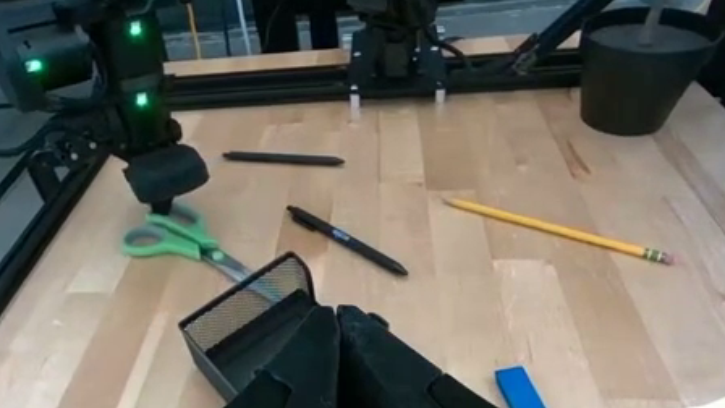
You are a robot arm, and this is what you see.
From the gripper, is the yellow pencil seen at 657,256 toward the right or left edge of the image?
Answer:
right
Which horizontal direction does the yellow pencil seen at 657,256 take toward the green-handled scissors seen at 172,233 in this image, right or left?
Answer:
left
